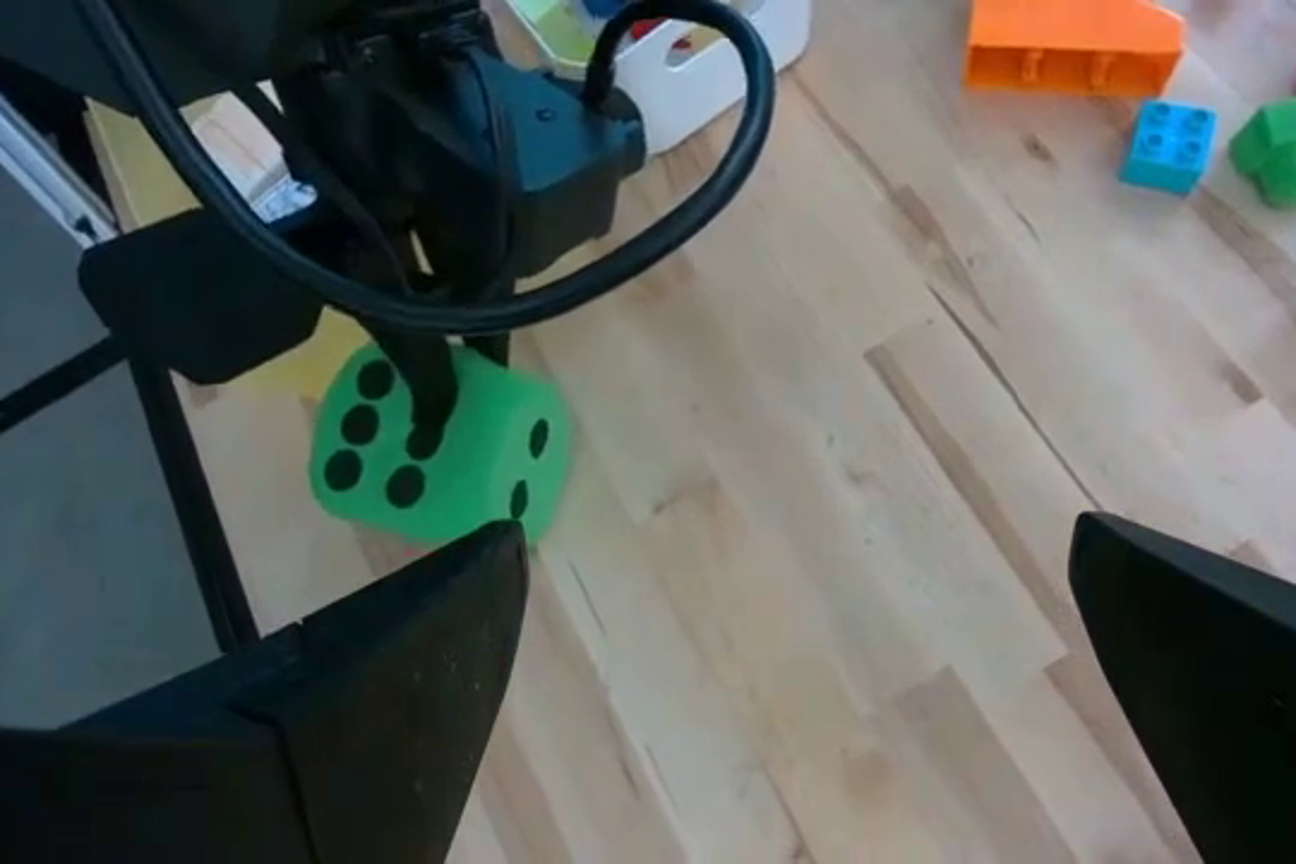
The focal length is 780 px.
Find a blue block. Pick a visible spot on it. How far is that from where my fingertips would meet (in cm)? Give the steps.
Where the fingertips would meet: pixel (820, 558), depth ≈ 10.9 cm
Blue block: pixel (1162, 166), depth ≈ 34.7 cm
Ahead = object depth − fingertip depth = 34.7 − 10.9 = 23.8 cm
Right of the fingertips ≈ 17.7 cm
Down from the fingertips ≈ -13.4 cm
Straight-line distance = √(ahead² + right² + down²) = √(23.8² + 17.7² + (-13.4)²) = 32.5 cm
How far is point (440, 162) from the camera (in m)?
0.218
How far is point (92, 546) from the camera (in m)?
1.377
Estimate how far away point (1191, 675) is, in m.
0.083
